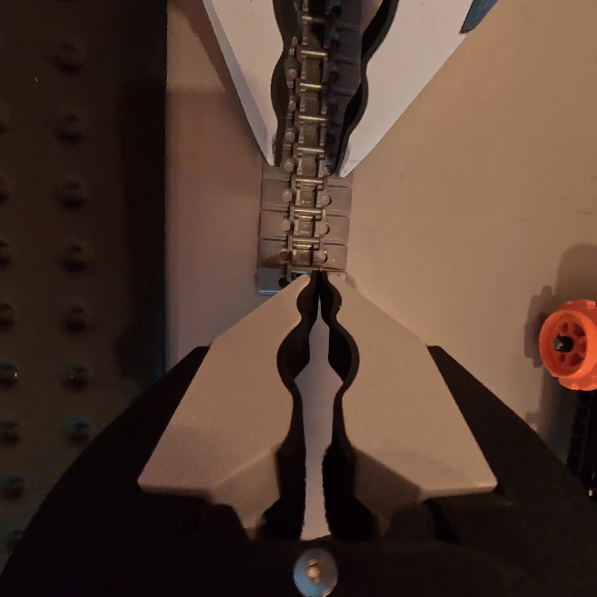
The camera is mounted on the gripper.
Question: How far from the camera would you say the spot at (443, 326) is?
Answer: 0.177 m

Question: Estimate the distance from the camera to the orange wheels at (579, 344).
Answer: 0.156 m

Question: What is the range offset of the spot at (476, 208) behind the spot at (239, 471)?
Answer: 0.107 m

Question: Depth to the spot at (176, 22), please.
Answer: 0.153 m

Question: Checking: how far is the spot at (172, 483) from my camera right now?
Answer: 0.064 m

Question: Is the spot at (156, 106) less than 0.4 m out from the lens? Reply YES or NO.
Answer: YES

